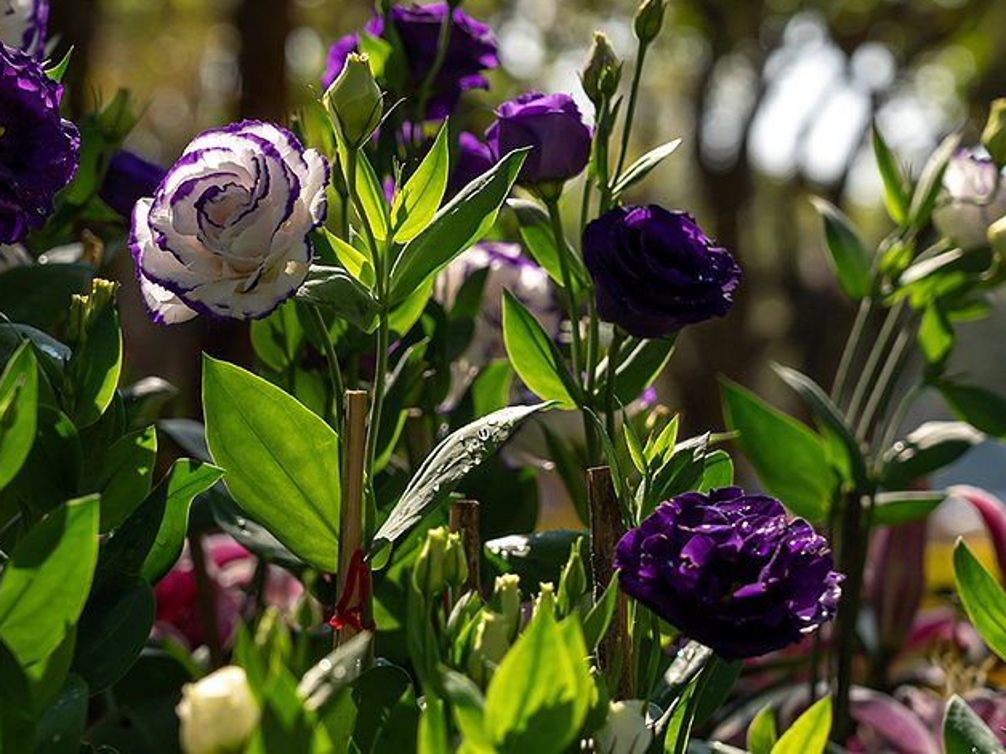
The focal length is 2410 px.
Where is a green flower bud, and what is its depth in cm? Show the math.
Position in the image: (354, 103)
Edge pixels: (350, 154), (358, 53)
Span in the image = sqrt((358 - 350)^2 + (154 - 53)^2) = 101 px
True span: about 3.3 cm
Depth = focal length * true span / span in the image = 2410 * 3.3 / 101 = 78.7 cm
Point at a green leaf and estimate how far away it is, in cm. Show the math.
Position in the image: (274, 460)
Edge pixels: (207, 356), (337, 565)
Span in the image = sqrt((337 - 207)^2 + (565 - 356)^2) = 246 px
True span: about 8.2 cm
Depth = focal length * true span / span in the image = 2410 * 8.2 / 246 = 80.3 cm
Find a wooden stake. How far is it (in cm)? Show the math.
Position in the image: (353, 497)
Edge pixels: (346, 641), (356, 391)
Span in the image = sqrt((356 - 346)^2 + (641 - 391)^2) = 250 px
True span: about 8.0 cm
Depth = focal length * true span / span in the image = 2410 * 8.0 / 250 = 77.1 cm
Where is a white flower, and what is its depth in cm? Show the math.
Position in the image: (229, 224)
Edge pixels: (152, 319), (300, 143)
Span in the image = sqrt((300 - 152)^2 + (319 - 143)^2) = 230 px
True span: about 7.3 cm
Depth = focal length * true span / span in the image = 2410 * 7.3 / 230 = 76.5 cm
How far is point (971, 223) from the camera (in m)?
0.994
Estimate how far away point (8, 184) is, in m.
0.768
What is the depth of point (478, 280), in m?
0.982
